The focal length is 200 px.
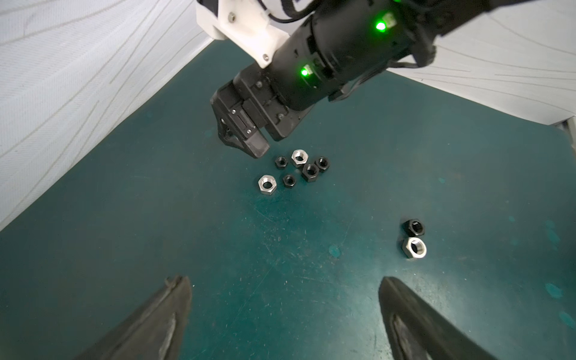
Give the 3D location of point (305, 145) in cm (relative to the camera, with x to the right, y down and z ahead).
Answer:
(3.3, -4.4, 32.7)

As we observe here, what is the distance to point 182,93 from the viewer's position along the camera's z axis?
359 millimetres

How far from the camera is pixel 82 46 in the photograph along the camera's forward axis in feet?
0.844

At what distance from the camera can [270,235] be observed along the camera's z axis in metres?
0.261

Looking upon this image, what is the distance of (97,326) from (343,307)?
263mm

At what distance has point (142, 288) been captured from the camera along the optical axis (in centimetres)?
22.7

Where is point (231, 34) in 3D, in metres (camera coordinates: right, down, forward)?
(-0.043, -0.105, 0.162)

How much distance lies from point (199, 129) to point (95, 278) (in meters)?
0.218

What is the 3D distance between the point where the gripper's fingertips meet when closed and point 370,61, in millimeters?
133

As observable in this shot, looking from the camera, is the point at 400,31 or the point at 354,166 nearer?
the point at 400,31

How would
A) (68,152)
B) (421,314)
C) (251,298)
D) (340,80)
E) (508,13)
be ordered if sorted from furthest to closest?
(508,13), (68,152), (251,298), (340,80), (421,314)

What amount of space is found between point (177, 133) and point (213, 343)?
0.886 feet

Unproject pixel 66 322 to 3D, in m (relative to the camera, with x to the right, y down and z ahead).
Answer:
(-0.227, 0.145, 0.210)

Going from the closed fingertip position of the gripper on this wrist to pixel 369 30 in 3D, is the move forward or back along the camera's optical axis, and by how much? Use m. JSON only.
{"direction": "forward", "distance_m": 0.021}

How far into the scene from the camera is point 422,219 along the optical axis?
11.18 inches

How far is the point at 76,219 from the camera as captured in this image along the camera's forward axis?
10.02 inches

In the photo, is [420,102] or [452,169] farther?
[420,102]

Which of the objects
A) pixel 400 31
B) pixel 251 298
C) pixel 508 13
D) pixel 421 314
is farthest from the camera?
pixel 508 13

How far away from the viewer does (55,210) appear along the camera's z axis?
0.848 feet

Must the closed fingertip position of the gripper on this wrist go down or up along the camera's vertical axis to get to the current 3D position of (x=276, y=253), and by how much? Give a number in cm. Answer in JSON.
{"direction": "down", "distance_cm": 4.2}

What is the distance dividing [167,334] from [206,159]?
0.250 meters

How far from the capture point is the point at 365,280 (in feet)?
0.804

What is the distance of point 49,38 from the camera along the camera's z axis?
229 millimetres

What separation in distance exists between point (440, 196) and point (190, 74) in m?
0.469

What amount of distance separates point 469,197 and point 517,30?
10.93 inches

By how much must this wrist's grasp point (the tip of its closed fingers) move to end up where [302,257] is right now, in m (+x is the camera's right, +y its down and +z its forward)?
(0.022, 0.047, 0.157)

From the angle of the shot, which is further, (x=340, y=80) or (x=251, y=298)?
(x=251, y=298)
